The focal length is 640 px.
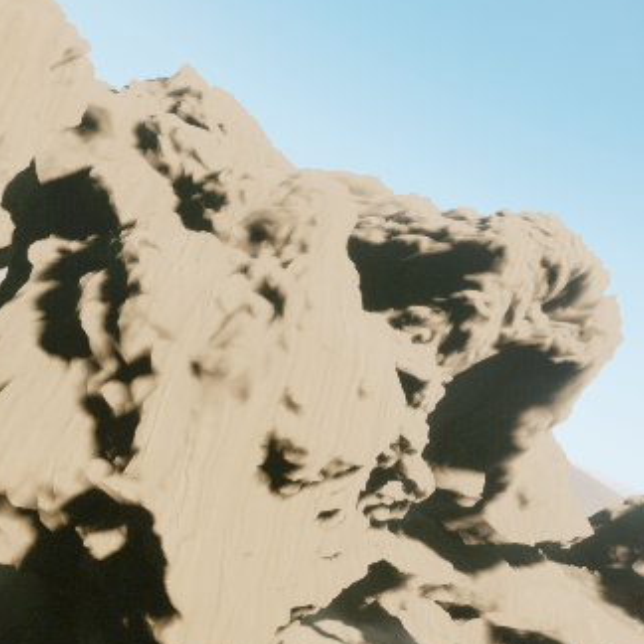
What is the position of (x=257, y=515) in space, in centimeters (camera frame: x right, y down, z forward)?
(-381, 1216, 3974)

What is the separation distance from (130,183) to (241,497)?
26729mm

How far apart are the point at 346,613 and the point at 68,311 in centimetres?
4303

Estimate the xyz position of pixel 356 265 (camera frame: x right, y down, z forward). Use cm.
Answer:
(365, -526, 6101)

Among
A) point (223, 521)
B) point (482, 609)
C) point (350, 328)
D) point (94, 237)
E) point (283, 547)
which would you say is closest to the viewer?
point (223, 521)

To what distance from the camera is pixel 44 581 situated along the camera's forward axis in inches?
1352

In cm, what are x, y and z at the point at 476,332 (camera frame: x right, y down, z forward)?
(1449, 111, 5760)

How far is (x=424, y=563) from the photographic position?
68.4 meters

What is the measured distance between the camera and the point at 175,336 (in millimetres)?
41297

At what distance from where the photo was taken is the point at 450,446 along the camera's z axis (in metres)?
68.9

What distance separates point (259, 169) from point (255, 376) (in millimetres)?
24159

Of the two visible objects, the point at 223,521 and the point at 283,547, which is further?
the point at 283,547

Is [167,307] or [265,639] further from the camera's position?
[167,307]

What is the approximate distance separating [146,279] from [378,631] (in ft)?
145

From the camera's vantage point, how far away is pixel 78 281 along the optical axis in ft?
151

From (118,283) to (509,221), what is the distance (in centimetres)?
3766

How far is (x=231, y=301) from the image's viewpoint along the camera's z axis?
44.2 metres

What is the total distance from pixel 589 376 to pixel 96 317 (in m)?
51.4

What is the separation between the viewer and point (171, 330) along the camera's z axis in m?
41.4

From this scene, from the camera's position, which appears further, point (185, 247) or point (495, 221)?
point (495, 221)

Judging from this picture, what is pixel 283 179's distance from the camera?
5680 centimetres

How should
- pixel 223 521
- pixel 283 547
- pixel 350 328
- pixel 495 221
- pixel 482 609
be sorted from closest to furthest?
pixel 223 521
pixel 283 547
pixel 350 328
pixel 495 221
pixel 482 609

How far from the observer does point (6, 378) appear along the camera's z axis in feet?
126
